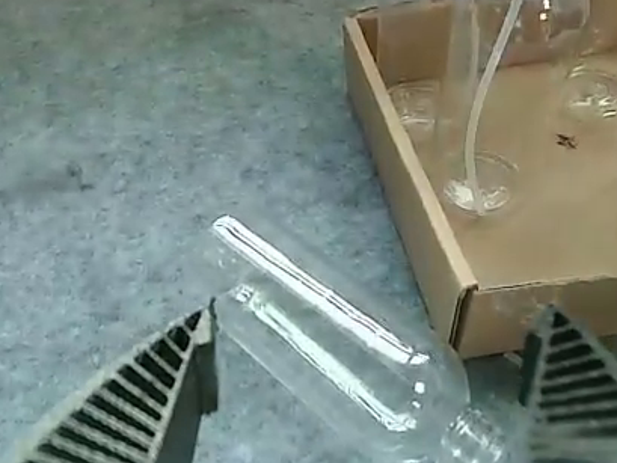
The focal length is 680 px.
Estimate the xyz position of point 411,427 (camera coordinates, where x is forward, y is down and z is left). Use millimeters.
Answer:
(220, 62, -32)

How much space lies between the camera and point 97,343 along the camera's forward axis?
0.241 meters

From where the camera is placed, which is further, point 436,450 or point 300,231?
point 300,231

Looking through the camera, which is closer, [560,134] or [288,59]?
[560,134]

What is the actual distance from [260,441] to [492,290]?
0.281ft

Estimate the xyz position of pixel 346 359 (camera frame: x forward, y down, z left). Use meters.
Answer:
(0.235, 0.044, -0.013)

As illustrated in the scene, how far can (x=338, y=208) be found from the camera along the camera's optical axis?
280 millimetres

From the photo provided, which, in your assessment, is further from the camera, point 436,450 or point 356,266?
point 356,266

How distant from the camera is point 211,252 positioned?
0.873ft

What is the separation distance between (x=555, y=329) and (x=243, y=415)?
0.419 ft

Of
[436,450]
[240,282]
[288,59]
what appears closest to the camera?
[436,450]

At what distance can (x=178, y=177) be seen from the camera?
0.294m

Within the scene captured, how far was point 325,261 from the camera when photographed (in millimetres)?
262

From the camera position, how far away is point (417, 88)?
31.8 cm

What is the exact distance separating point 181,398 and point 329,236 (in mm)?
166

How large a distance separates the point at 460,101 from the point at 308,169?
75 mm

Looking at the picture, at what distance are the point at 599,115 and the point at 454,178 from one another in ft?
0.250

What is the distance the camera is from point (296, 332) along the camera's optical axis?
242mm

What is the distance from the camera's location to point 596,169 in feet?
0.942

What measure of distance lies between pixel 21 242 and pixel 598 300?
213mm

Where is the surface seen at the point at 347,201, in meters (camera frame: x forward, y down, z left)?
(0.282, -0.012, -0.016)

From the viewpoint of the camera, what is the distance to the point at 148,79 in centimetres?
34.0

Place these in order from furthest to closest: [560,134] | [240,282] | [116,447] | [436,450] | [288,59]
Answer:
[288,59]
[560,134]
[240,282]
[436,450]
[116,447]
